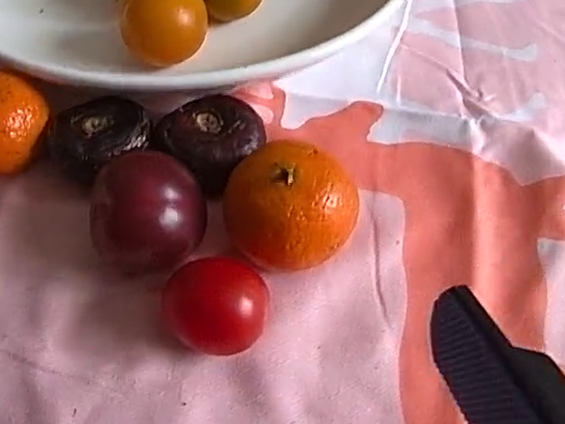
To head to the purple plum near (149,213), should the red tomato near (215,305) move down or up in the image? Up
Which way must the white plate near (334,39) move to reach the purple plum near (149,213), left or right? Left
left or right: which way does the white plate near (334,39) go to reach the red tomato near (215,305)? Left
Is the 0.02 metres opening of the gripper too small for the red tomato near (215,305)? Yes
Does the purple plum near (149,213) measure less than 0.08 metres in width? Yes
